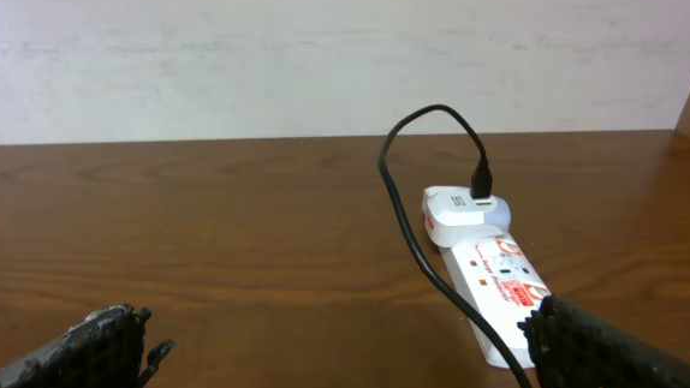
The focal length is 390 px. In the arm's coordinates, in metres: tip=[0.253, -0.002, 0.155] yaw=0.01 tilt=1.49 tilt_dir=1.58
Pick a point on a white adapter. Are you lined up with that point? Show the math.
White adapter: pixel (495, 279)
Where the gripper would land, going straight down: below the image
Gap right in the image ≈ 0.125 m
Gap up in the image ≈ 0.168 m
Image right, in the arm's axes = (cos(yaw), sin(yaw)) = (cos(0.01), sin(0.01)) = (1.000, 0.010)
Image up, in the arm's axes = (-sin(yaw), cos(yaw)) = (-0.010, 1.000)
Move = gap right · image right + gap up · image up = 0.125 · (1.000, 0.010) + 0.168 · (-0.010, 1.000) = (0.123, 0.169) m
Goal = tip + move = (0.253, -0.002) + (0.123, 0.169) = (0.376, 0.167) m
Distance to move = √(0.123² + 0.169²) = 0.209 m
Lined up (within 0.02 m)? 0.209 ≥ 0.02, so no
